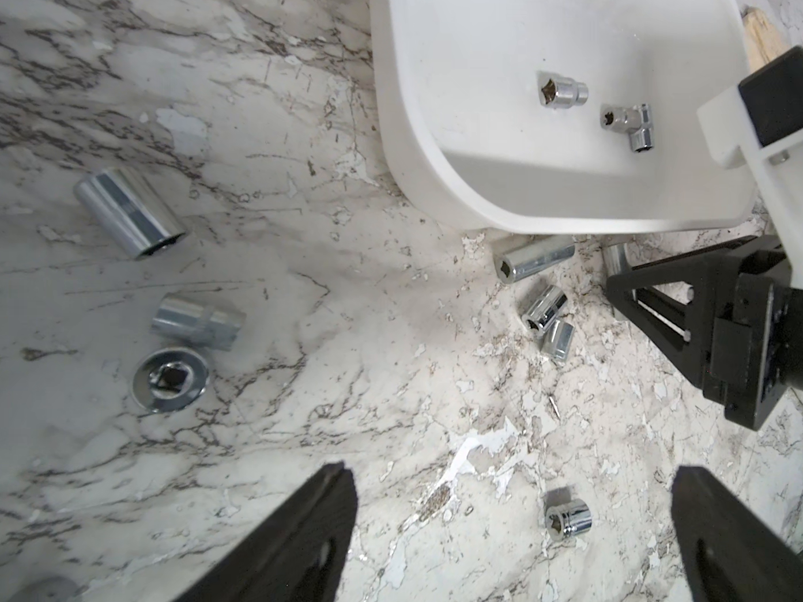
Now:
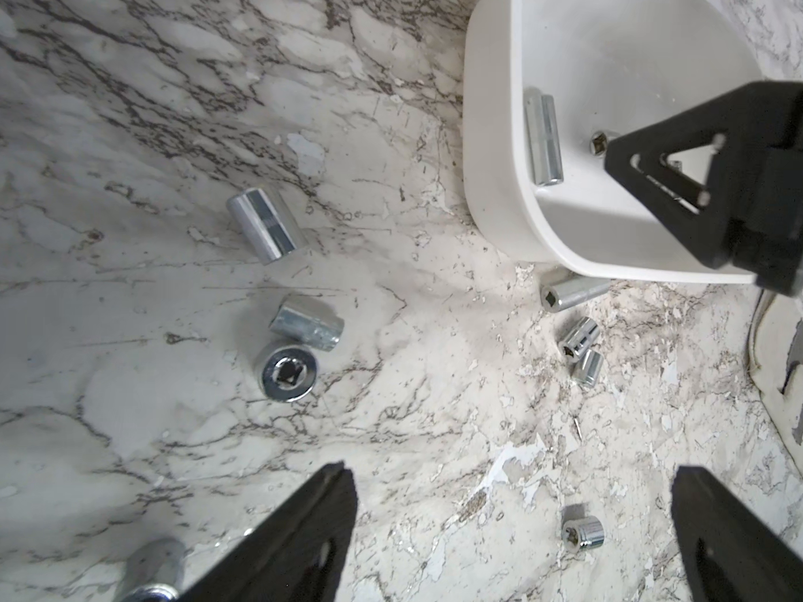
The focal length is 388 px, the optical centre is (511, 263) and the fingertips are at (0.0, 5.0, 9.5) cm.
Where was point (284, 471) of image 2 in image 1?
[195, 488]
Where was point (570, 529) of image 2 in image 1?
[553, 516]
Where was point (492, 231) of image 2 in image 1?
[423, 201]
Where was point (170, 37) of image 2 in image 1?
out of view
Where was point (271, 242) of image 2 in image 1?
[134, 232]
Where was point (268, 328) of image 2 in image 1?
[150, 331]
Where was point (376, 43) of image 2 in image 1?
out of view
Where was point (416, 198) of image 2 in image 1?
[329, 171]
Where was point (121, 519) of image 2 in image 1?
out of view
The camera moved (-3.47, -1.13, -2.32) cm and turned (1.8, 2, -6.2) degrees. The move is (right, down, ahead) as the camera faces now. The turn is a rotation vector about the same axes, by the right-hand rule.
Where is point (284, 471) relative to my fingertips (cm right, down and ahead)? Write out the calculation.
In image 1: (195, 488)
Lens distortion: small
Without the rotation = (195, 488) rotated by (-1.8, -2, 6.2) degrees = (141, 474)
Parallax in x = 141 − 284 = -143 px
Pixels from centre = 141 − 511 = -370 px
Depth = (focal length × move right − pixels from centre × move ahead) / parallax = (388 × (-3.47) − (-370) × (-2.32)) / (-143) = (-1346.36 − 858.4) / (-143) = -2204.76 / (-143) = 15.4 cm
Right of the camera ≈ -9.0 cm
Down from the camera ≈ 7.7 cm
From the fingertips = (right, down, depth) − fingertips = (-9.0, 7.7, 15.4) − (0.0, 5.0, 9.5) = (-9.0, 2.7, 5.9) cm
Would closing now pinch that exact spot? no
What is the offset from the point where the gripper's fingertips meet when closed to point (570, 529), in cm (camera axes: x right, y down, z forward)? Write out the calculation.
In image 1: (553, 516)
Lens distortion: small
Without the rotation = (553, 516) rotated by (-1.8, -2, 6.2) degrees = (511, 536)
Parallax in x = 511 − 570 = -59 px
Pixels from centre = 511 − 511 = 0 px
Depth = (focal length × move right − pixels from centre × move ahead) / parallax = (388 × (-3.47) − 0 × (-2.32)) / (-59) = (-1346.36 − 0) / (-59) = -1346.36 / (-59) = 22.8 cm
Right of the camera ≈ 3.5 cm
Down from the camera ≈ 14.6 cm
From the fingertips = (right, down, depth) − fingertips = (3.5, 14.6, 22.8) − (0.0, 5.0, 9.5) = (3.5, 9.6, 13.3) cm
Would closing now pinch that exact spot? no
